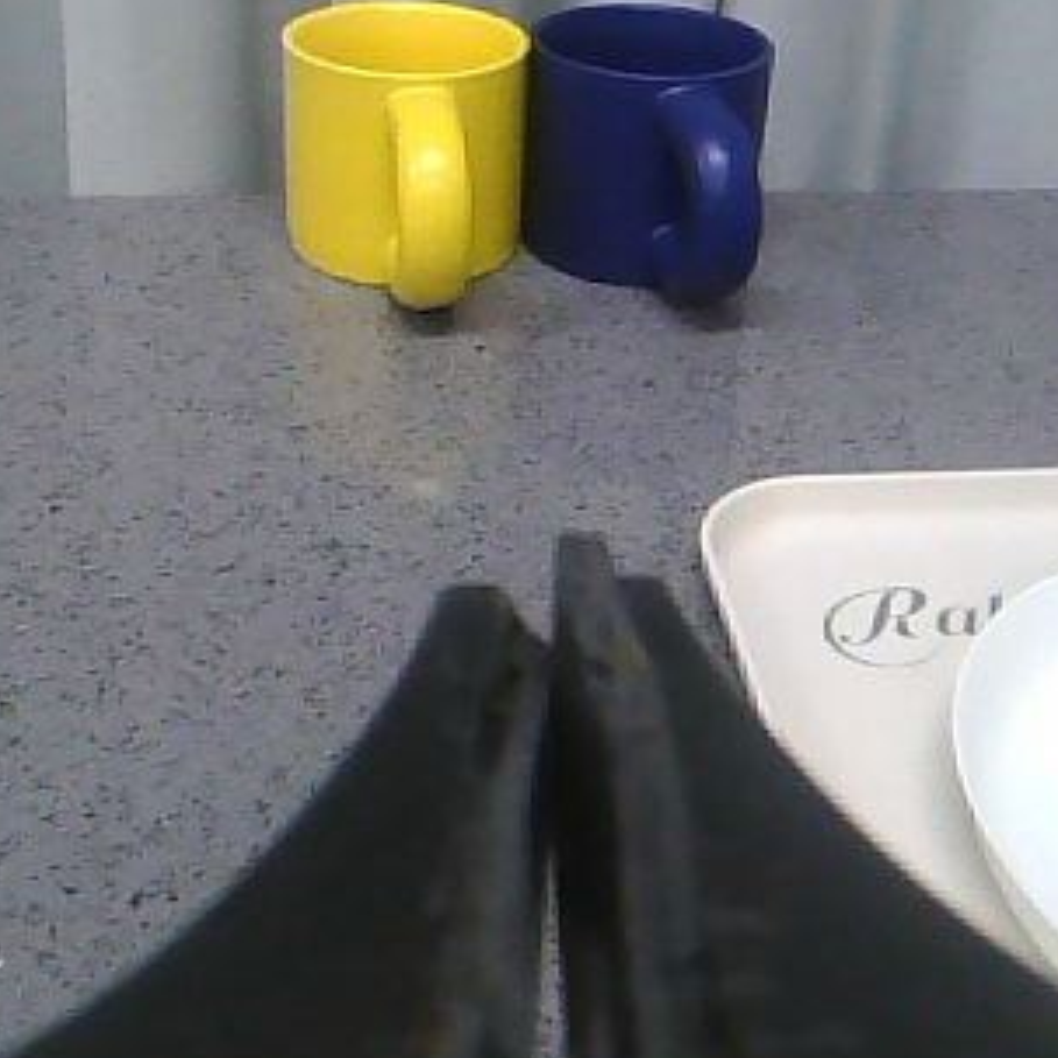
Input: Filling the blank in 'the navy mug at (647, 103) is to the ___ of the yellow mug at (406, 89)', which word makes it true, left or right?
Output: Right.
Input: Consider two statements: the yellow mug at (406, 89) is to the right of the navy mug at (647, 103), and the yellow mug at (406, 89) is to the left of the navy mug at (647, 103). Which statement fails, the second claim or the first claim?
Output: The first claim.
